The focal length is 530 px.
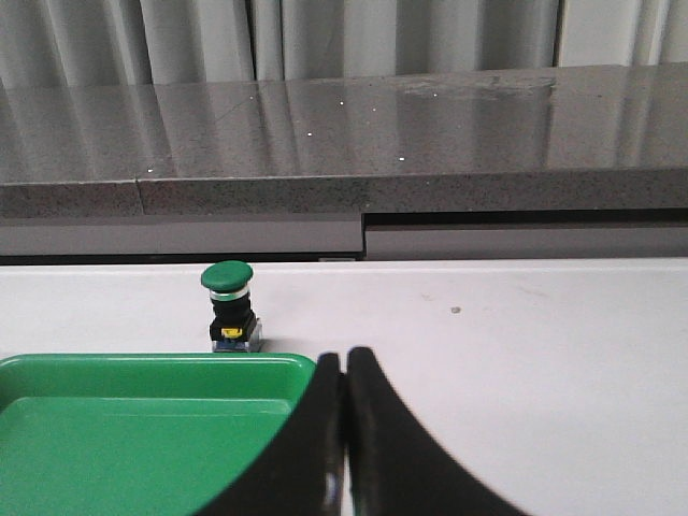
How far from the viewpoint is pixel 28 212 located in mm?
555

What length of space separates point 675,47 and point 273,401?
1.01 meters

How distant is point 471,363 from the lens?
40.3 centimetres

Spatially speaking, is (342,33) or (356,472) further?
(342,33)

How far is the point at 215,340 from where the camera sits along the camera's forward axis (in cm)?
40.1

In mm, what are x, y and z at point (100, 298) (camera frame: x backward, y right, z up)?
(-523, -235, -52)

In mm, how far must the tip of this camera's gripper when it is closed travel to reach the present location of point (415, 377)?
289

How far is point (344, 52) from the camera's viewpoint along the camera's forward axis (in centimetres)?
96.6

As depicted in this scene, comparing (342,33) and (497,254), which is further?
(342,33)

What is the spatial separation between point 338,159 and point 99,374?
31.0 centimetres

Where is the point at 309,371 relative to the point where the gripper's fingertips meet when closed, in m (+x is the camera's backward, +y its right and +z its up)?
(-0.250, -0.025, -0.055)

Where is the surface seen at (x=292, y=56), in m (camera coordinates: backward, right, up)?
(-0.996, -0.089, 0.354)

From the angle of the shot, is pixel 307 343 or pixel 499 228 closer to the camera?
pixel 307 343

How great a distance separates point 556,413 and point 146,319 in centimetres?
34.7

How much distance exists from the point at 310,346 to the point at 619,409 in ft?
0.74

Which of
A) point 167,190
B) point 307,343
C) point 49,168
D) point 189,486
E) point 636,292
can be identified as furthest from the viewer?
point 49,168

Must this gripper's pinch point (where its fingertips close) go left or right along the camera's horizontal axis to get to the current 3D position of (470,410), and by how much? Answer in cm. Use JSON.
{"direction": "right", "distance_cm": 8.5}

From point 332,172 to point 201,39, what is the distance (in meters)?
0.60

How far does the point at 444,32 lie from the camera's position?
0.98 m

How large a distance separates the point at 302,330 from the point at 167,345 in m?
0.11

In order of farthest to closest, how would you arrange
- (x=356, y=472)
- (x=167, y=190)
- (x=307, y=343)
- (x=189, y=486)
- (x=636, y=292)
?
(x=167, y=190) → (x=636, y=292) → (x=307, y=343) → (x=189, y=486) → (x=356, y=472)

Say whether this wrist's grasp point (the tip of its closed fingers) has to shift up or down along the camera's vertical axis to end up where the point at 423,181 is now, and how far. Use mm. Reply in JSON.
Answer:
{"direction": "up", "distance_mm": 94}

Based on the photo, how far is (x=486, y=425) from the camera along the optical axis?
13.72 inches

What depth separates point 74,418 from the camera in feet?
1.22

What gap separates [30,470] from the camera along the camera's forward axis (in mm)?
332

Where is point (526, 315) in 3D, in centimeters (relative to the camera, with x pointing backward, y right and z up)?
(-45.6, 15.9, -6.0)

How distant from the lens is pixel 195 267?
1.870ft
